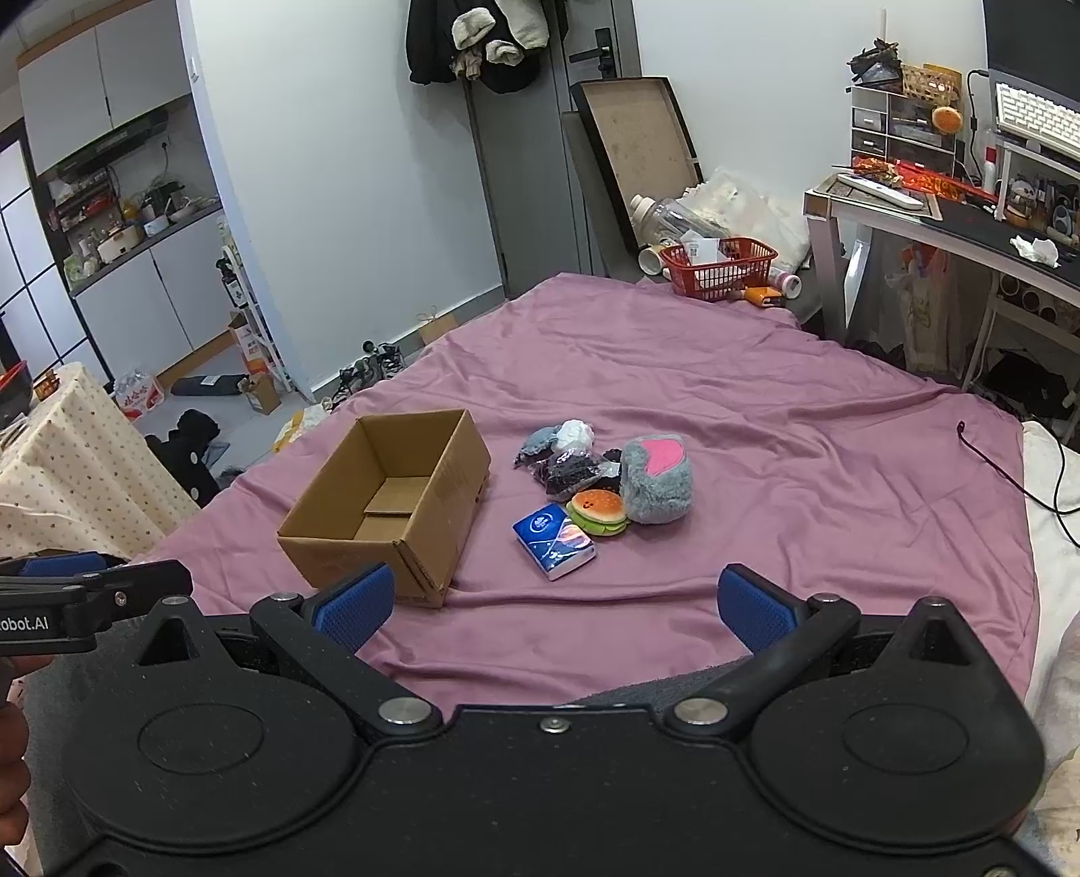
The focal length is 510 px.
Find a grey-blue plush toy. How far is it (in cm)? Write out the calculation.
Location: (658, 488)
Endpoints: (656, 434), (656, 523)
Size in pixels = 523 - 434 = 89 px
Physical size ~ 8.2 cm
Distance = focal length * physical size / size in pixels = 510 * 8.2 / 89 = 47.0 cm
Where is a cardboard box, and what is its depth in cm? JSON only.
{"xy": [395, 494], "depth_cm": 57.7}
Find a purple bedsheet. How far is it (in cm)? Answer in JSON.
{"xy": [834, 476], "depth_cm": 47.2}
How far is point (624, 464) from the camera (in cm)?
46.1
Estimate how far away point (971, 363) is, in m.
0.73
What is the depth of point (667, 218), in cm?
97.9
